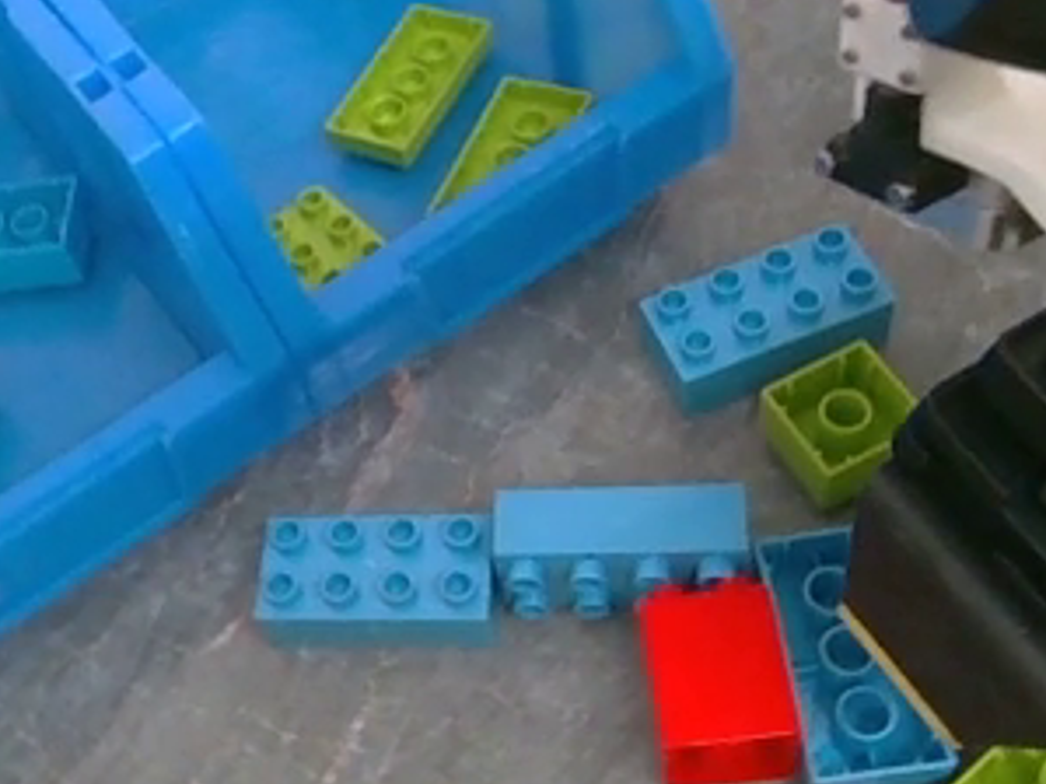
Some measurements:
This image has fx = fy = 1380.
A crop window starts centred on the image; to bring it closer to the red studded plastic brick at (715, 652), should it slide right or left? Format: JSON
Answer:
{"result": "right"}
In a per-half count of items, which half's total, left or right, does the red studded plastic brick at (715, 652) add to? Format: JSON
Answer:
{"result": "right"}
